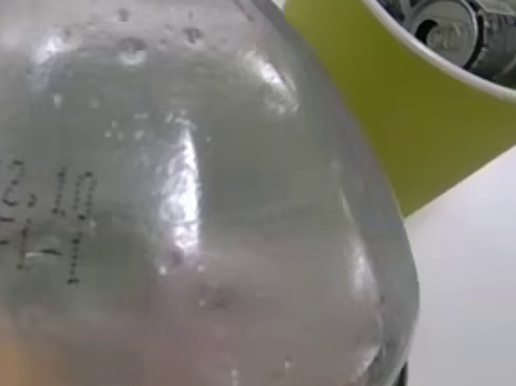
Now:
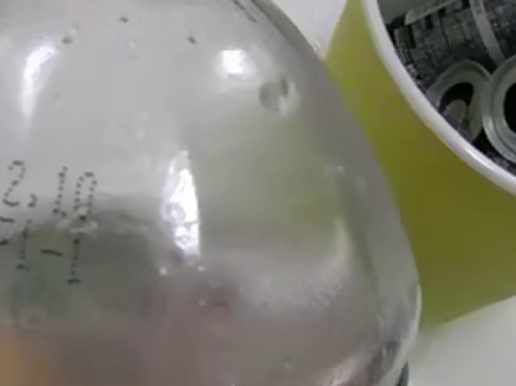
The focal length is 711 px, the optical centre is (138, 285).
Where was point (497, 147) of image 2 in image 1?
hidden
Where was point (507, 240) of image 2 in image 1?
[414, 110]
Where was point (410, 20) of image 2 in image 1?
out of view
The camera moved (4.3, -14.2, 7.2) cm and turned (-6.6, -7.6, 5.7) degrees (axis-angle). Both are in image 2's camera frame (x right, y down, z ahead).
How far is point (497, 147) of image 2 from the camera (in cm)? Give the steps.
Same point in image 1: hidden, so can't triangulate
Depth ≈ 33.1 cm
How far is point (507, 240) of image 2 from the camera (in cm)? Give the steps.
Same point in image 1: (414, 110)
Lens distortion: small
Corrected for the turn = (414, 110) rotated by (6.6, 7.6, -5.7) degrees = (517, -29)
Parallax in y = -29 − 240 = -269 px
Pixels from centre = -29 − 285 = -314 px
Depth = (focal length × move down − pixels from centre × move ahead) / parallax = (711 × (-14.2) − (-314) × 7.2) / (-269) = (-10096.2 − (-2260.8)) / (-269) = -7835.4 / (-269) = 29.1 cm
